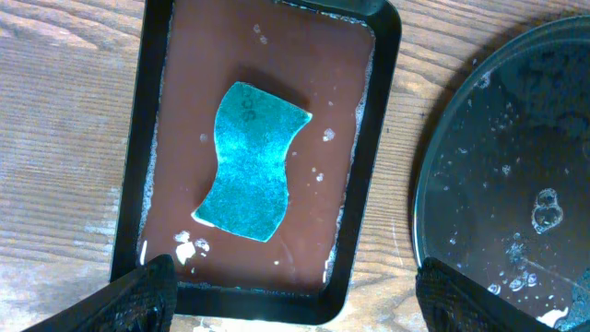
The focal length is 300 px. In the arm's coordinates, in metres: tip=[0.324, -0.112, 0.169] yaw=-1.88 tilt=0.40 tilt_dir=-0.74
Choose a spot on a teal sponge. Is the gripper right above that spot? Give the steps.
Teal sponge: at (251, 161)
Spot straight below the gripper: (263, 189)
Error right in the picture ~ -0.010 m
Error up in the picture ~ 0.023 m
Picture right, in the arm's axes = (cos(yaw), sin(yaw)) = (cos(-1.88), sin(-1.88)) = (-0.304, -0.953)
Picture up, in the arm's axes = (-sin(yaw), cos(yaw)) = (0.953, -0.304)
Move = error right * picture right + error up * picture up = -0.010 * (-0.304, -0.953) + 0.023 * (0.953, -0.304) = (0.025, 0.003) m
Goal = tip + move = (0.324, -0.112) + (0.025, 0.003) = (0.349, -0.109) m
Length of the move = sqrt(0.025**2 + 0.003**2) = 0.025 m
Lined up (within 0.02 m)? 0.025 >= 0.02, so no
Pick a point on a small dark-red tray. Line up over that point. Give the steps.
Small dark-red tray: at (175, 110)
Spot straight below the gripper: (263, 189)
Error right in the picture ~ -0.071 m
Error up in the picture ~ 0.065 m
Picture right, in the arm's axes = (cos(yaw), sin(yaw)) = (cos(-1.88), sin(-1.88)) = (-0.304, -0.953)
Picture up, in the arm's axes = (-sin(yaw), cos(yaw)) = (0.953, -0.304)
Move = error right * picture right + error up * picture up = -0.071 * (-0.304, -0.953) + 0.065 * (0.953, -0.304) = (0.084, 0.048) m
Goal = tip + move = (0.324, -0.112) + (0.084, 0.048) = (0.408, -0.064) m
Length of the move = sqrt(0.084**2 + 0.048**2) = 0.097 m
Lined up before moving (within 0.02 m)? 0.097 >= 0.02, so no
